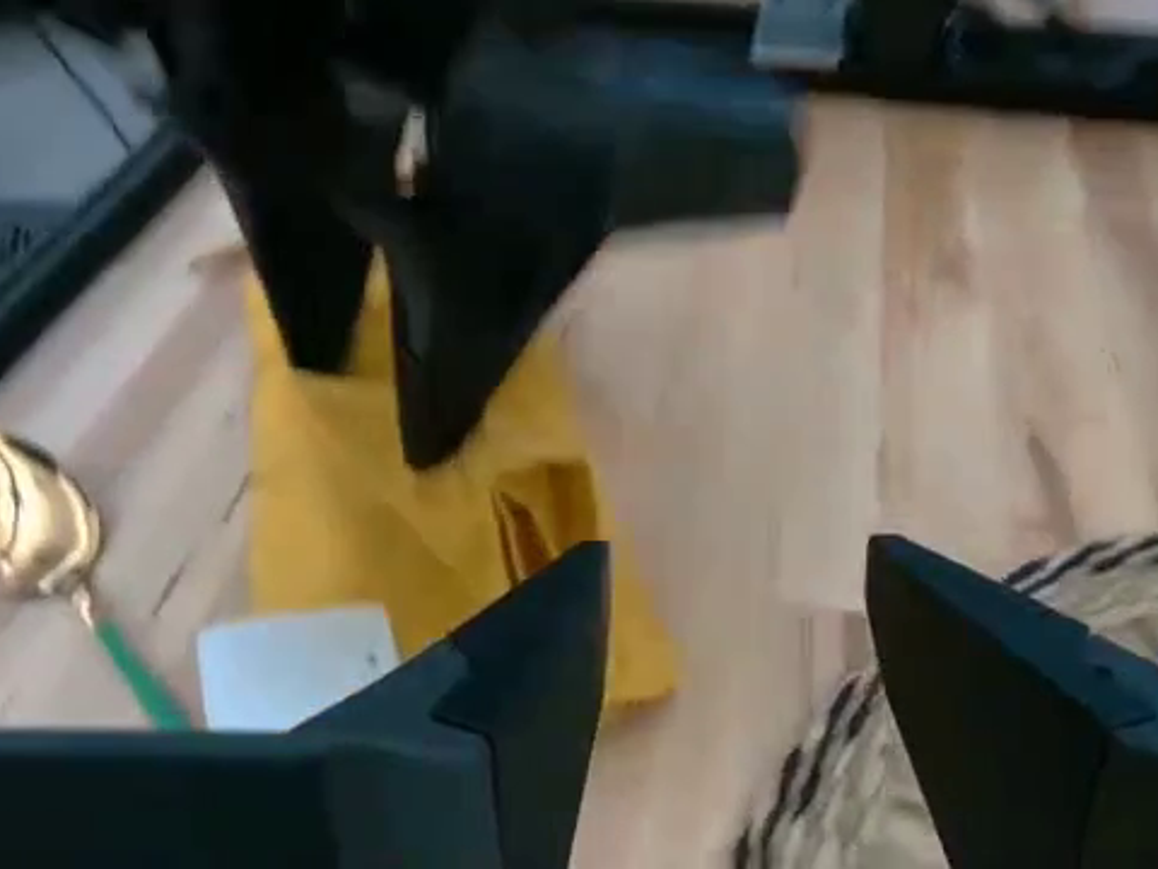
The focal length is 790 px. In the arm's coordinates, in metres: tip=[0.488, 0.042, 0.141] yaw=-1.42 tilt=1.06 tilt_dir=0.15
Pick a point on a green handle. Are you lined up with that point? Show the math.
Green handle: at (148, 677)
Where the gripper would land if it went straight down: (697, 843)
Gap right in the image ≈ -0.172 m
Gap up in the image ≈ 0.047 m
Image right, in the arm's axes = (cos(yaw), sin(yaw)) = (cos(-1.42), sin(-1.42)) = (0.150, -0.989)
Image up, in the arm's axes = (-sin(yaw), cos(yaw)) = (0.989, 0.150)
Move = gap right × image right + gap up × image up = -0.172 × (0.150, -0.989) + 0.047 × (0.989, 0.150) = (0.021, 0.177) m
Target = tip + move = (0.488, 0.042) + (0.021, 0.177) = (0.509, 0.219) m
Length of the move = √(0.021² + 0.177²) = 0.178 m
Lined up (within 0.02 m)? 0.178 ≥ 0.02, so no
